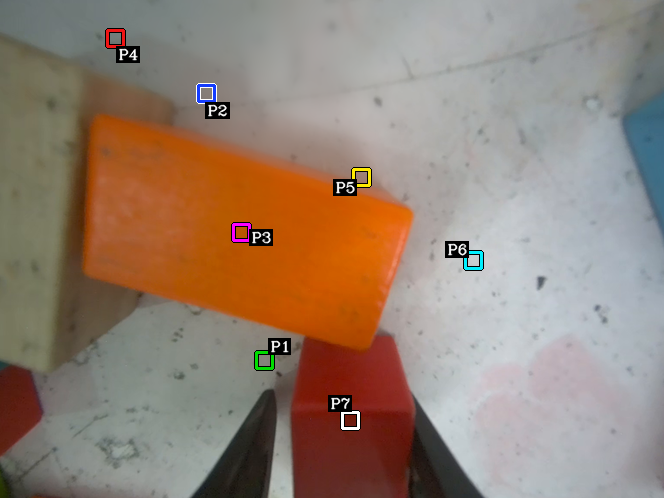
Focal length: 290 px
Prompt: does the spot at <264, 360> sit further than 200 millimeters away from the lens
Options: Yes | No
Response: No

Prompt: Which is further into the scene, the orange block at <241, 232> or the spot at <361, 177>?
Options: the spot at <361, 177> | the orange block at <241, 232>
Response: the spot at <361, 177>

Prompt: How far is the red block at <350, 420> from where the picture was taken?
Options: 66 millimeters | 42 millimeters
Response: 66 millimeters

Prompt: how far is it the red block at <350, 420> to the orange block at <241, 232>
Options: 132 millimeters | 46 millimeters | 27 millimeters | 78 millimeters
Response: 46 millimeters

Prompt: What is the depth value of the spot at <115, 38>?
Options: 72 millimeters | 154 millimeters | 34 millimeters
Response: 72 millimeters

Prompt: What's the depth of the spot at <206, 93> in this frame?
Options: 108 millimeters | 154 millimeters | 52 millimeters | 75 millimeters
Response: 75 millimeters

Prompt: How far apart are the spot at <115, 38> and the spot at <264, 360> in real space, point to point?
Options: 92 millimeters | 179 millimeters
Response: 92 millimeters

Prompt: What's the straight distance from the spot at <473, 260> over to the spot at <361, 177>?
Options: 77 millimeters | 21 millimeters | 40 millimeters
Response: 40 millimeters

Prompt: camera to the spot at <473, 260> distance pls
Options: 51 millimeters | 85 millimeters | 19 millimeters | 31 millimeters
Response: 85 millimeters

